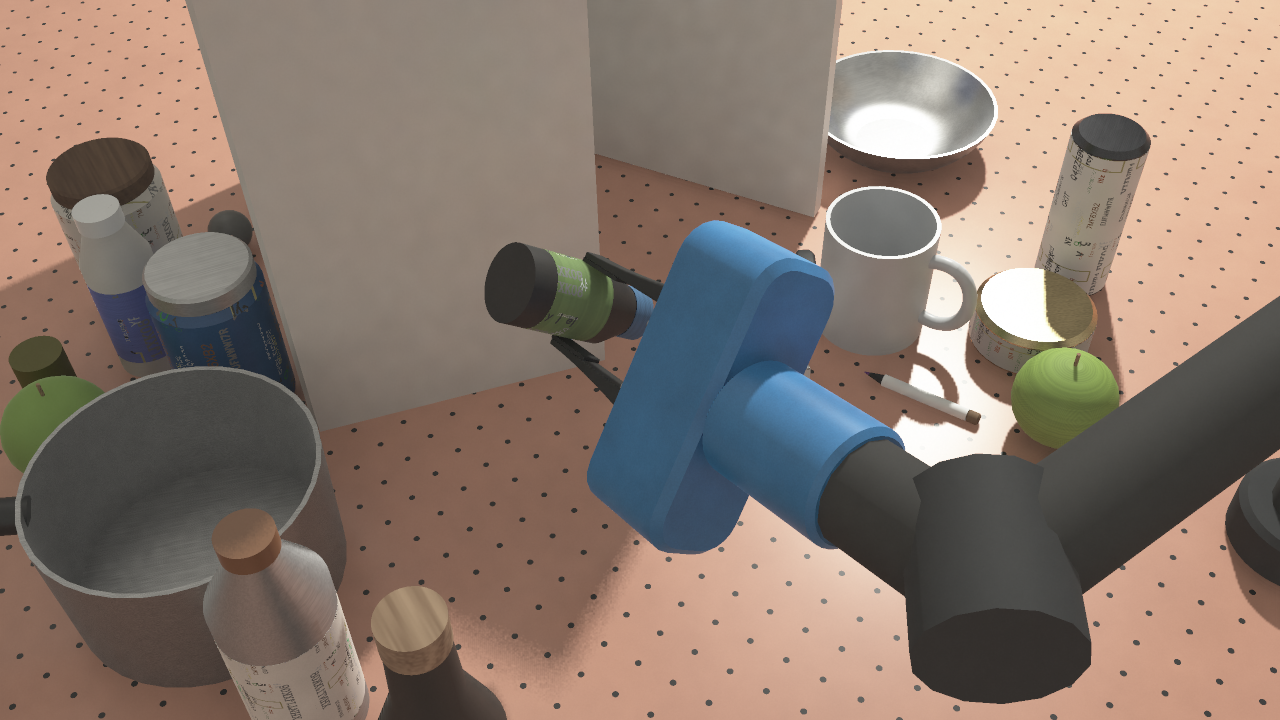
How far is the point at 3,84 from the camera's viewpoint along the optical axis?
46.46 inches

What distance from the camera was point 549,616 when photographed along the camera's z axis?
764mm

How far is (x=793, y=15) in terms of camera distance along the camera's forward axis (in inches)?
35.66

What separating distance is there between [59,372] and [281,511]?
0.190 metres

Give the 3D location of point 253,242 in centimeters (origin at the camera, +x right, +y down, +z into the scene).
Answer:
(-30.9, -9.4, 101.4)

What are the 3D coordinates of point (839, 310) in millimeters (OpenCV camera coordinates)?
(141, -35, 897)

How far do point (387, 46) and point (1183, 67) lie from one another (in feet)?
2.634

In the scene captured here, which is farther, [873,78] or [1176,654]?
[873,78]

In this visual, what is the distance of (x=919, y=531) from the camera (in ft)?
1.590

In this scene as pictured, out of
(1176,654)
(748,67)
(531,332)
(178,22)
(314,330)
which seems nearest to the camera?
(1176,654)

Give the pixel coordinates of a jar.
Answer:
(215,307)

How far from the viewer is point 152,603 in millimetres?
670

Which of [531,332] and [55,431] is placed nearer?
[55,431]

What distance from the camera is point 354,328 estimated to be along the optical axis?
0.818 metres

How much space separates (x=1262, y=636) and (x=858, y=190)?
385 millimetres

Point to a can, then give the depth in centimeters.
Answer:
[1093,198], 88.4 centimeters

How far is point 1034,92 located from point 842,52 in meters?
0.179

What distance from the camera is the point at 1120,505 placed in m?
0.478

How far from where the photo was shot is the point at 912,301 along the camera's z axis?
88.4cm
